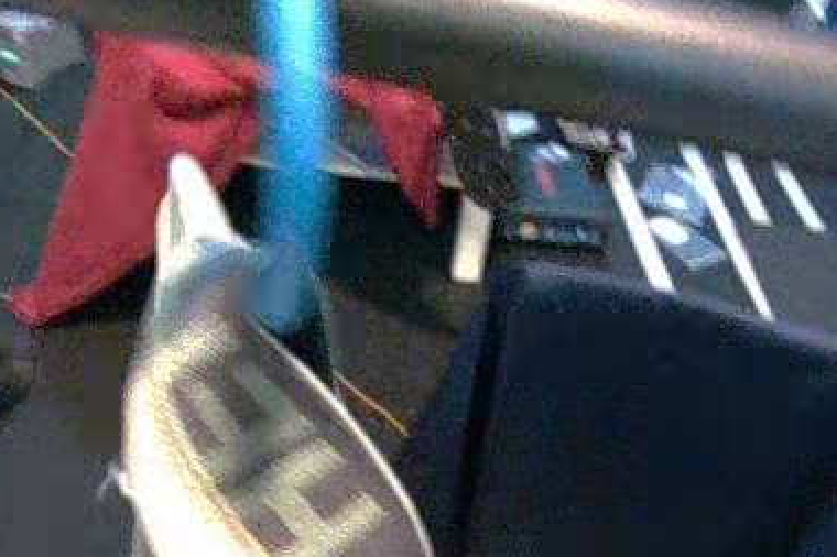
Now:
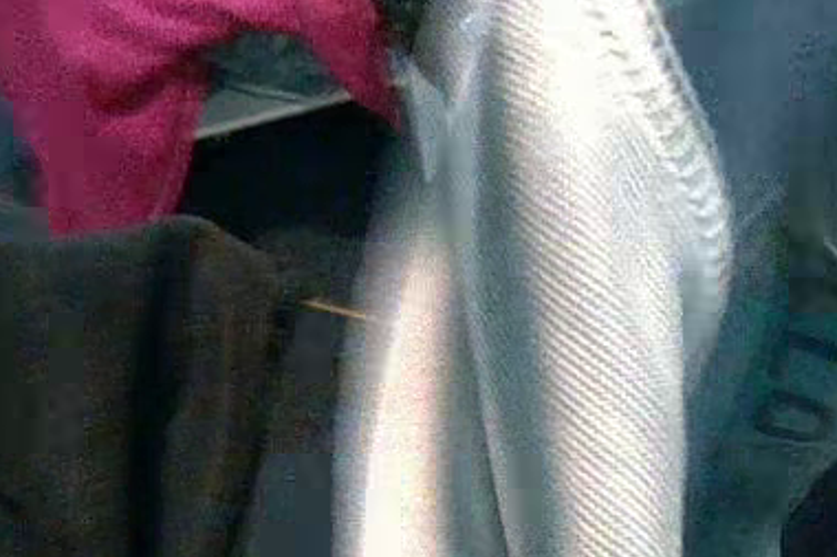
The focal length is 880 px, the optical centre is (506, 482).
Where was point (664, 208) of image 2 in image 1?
moved
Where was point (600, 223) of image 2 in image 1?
moved
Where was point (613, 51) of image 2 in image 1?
moved
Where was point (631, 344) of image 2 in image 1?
moved
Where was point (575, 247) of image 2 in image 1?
moved
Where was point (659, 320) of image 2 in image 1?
moved
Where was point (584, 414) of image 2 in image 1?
moved
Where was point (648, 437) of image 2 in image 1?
moved
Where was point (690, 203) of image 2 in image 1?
moved
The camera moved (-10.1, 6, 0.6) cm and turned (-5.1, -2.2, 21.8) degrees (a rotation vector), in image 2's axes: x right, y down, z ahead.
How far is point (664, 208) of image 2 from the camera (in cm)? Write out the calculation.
Match in image 1: it moved, so can't triangulate
Depth by eye ≈ 8.0 cm
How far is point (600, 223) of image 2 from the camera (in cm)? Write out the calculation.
Match in image 1: it moved, so can't triangulate
Depth by eye ≈ 7.4 cm
